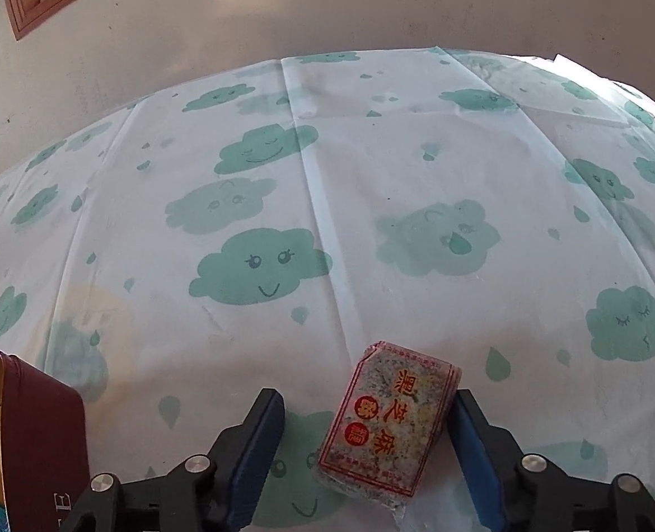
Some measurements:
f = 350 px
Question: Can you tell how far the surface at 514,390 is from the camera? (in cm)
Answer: Somewhere near 11.5 centimeters.

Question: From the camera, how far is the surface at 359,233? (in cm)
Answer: It's roughly 16.7 centimeters from the lens.

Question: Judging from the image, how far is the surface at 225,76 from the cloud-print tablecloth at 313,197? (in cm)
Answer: About 23.8 centimeters.

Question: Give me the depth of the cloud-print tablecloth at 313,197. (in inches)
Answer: I'd estimate 7.3 inches.

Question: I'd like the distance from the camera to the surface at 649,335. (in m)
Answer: I'd say 0.117 meters.

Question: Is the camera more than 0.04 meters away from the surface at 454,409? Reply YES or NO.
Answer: YES.

